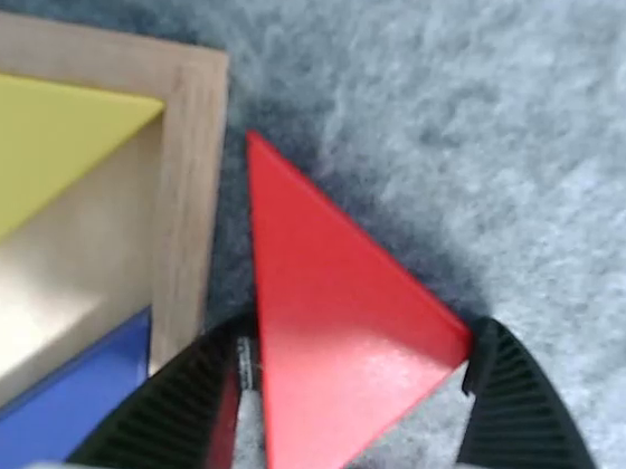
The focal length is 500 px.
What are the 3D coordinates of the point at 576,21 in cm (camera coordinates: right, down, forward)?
(5.0, -4.1, 9.6)

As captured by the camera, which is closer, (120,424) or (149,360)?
(120,424)

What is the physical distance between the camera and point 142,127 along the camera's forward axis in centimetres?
10.0

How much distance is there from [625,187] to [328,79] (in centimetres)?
6.7

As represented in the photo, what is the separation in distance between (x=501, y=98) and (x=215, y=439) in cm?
8.4

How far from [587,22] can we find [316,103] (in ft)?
0.176

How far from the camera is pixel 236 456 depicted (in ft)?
0.430

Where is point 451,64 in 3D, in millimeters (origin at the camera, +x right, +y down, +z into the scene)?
(27, -33, 99)

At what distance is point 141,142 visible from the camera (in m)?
0.101

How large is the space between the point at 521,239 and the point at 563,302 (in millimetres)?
19

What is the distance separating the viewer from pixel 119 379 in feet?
0.371

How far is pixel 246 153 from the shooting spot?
104mm

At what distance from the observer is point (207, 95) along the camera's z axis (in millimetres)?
92

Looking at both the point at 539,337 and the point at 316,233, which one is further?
the point at 539,337

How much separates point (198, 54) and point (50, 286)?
62mm

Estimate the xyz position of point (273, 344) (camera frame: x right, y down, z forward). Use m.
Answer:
(-0.008, 0.023, 0.106)

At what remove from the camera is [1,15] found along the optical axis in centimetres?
8.7

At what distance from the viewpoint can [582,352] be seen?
12.0 cm

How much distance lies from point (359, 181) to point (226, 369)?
47mm

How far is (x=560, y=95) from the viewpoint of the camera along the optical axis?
0.101 meters
